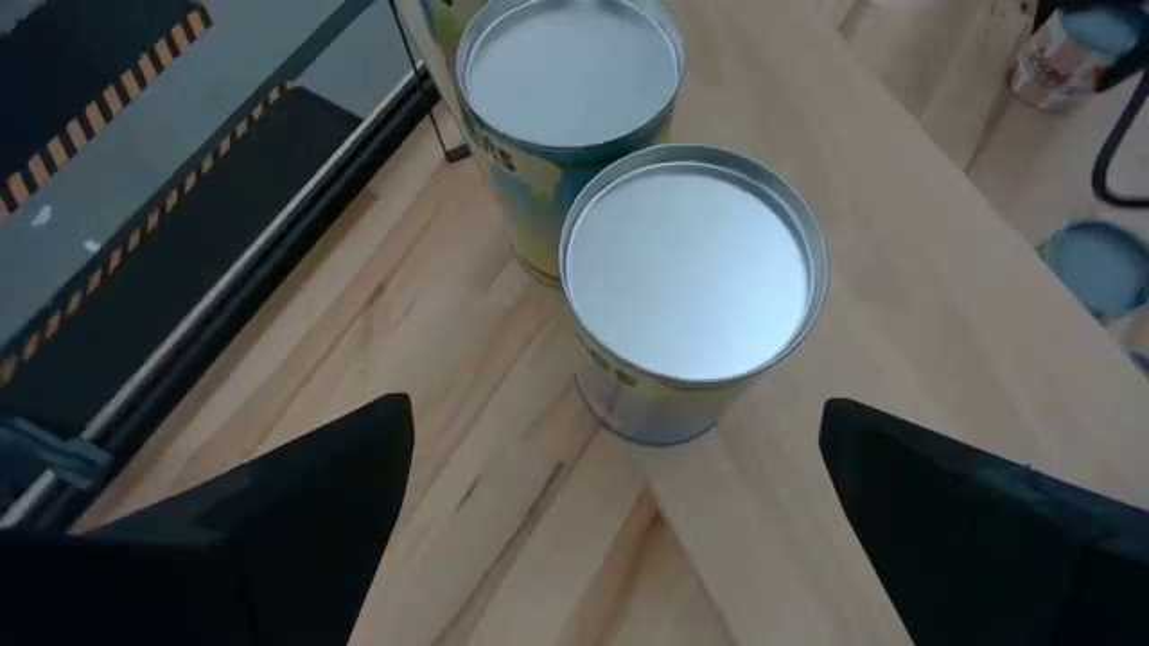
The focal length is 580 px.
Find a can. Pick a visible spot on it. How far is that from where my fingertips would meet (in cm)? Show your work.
Where the fingertips would meet: pixel (632, 430), depth: about 11.0 cm
Can: pixel (695, 266), depth: about 14.8 cm
Ahead = object depth - fingertip depth = 14.8 - 11.0 = 3.8 cm
Right of the fingertips: about 2.0 cm
Down from the fingertips: about -3.5 cm
Total distance = sqrt(ahead^2 + right^2 + down^2) = sqrt(3.8^2 + 2.0^2 + (-3.5)^2) = 5.5 cm
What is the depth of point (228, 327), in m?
0.40
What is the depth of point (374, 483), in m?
0.09
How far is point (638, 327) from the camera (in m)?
0.14
